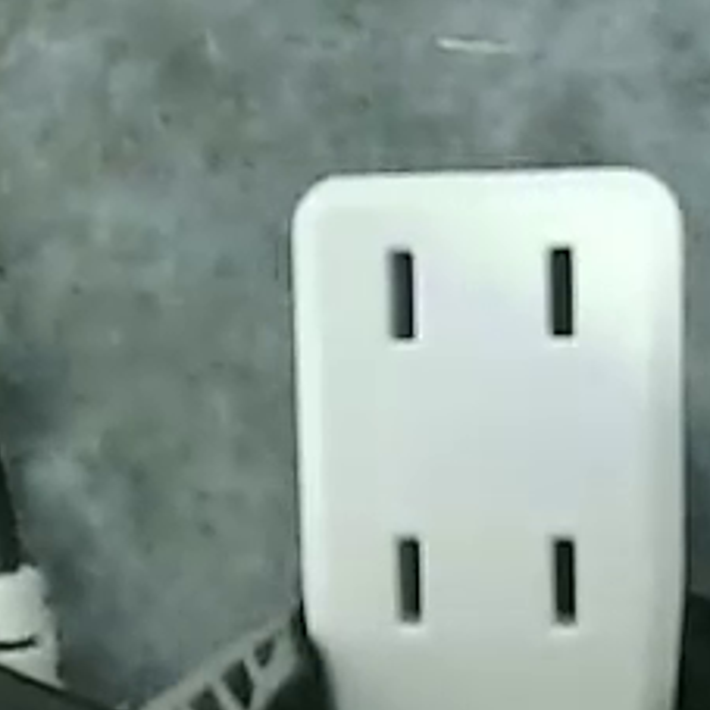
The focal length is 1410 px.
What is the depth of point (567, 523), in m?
0.107
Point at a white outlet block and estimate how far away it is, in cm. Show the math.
Location: (486, 492)
Opposite edges: (298, 491), (683, 491)
Apparent size = 683 − 298 = 385 px
Actual size ≈ 3.0 cm
Distance from the camera = focal length × actual size ÷ apparent size = 1410 × 3.0 ÷ 385 = 11.0 cm
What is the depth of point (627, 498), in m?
0.106
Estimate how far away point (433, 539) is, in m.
0.108
